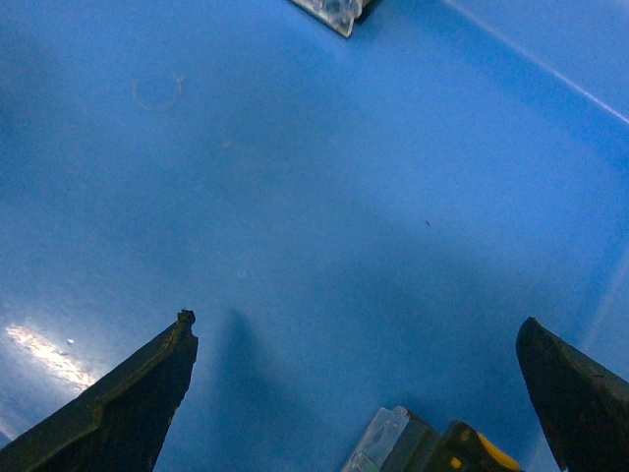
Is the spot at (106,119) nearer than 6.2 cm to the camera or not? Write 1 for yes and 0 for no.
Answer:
0
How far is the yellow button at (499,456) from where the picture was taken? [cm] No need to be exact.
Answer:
10 cm
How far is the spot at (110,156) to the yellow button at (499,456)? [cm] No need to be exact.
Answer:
14 cm
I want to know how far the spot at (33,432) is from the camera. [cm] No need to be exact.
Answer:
6 cm
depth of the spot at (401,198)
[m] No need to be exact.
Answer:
0.13 m
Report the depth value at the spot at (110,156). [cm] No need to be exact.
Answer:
12 cm
